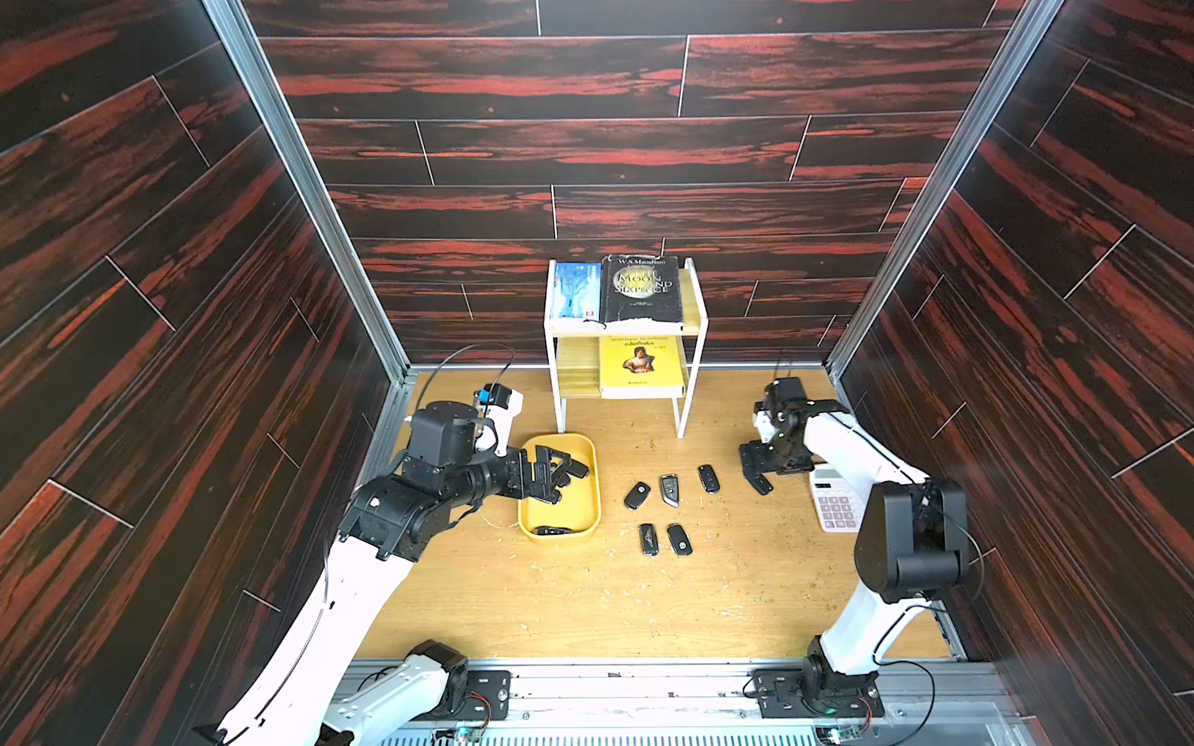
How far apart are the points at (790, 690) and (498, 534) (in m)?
0.592
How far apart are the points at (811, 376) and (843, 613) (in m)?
0.757
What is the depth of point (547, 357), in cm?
87.4
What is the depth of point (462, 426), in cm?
49.2
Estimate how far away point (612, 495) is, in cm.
99.3
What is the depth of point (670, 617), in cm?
83.7
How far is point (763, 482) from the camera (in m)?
0.994
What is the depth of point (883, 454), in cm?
56.8
